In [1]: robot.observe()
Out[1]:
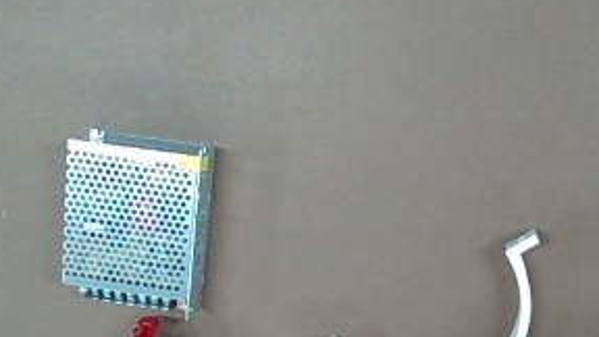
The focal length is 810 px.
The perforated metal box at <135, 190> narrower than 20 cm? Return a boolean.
true
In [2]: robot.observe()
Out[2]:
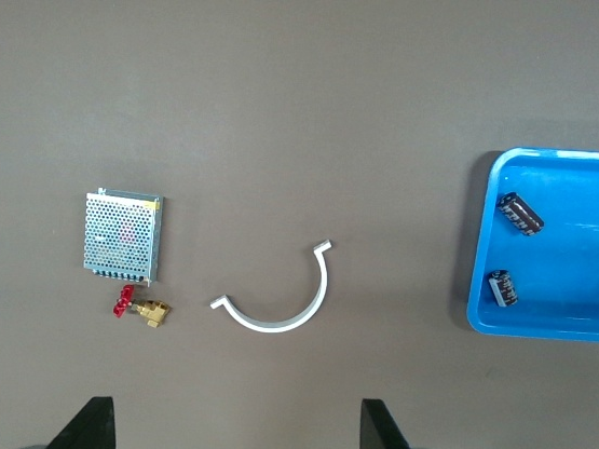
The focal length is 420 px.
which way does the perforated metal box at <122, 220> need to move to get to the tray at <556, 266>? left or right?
right
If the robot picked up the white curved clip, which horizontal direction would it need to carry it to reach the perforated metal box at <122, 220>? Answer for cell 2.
left
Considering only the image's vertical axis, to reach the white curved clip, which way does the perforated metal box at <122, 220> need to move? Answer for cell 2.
down
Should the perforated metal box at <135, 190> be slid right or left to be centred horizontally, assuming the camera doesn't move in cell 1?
right
